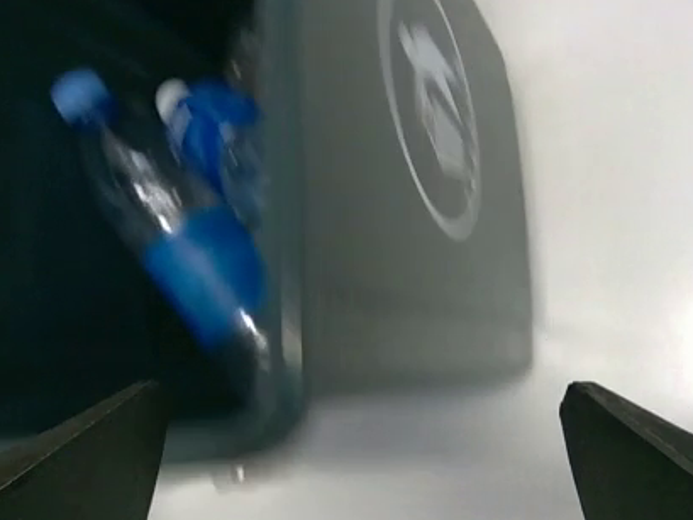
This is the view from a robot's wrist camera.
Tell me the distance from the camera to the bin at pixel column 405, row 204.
It's 266 millimeters away.
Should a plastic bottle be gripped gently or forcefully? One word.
Gently
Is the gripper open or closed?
It is open.
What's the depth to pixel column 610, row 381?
Around 440 millimeters.
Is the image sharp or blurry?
The image is quite blurry.
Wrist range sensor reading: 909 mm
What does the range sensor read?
The wrist range sensor reads 909 mm.
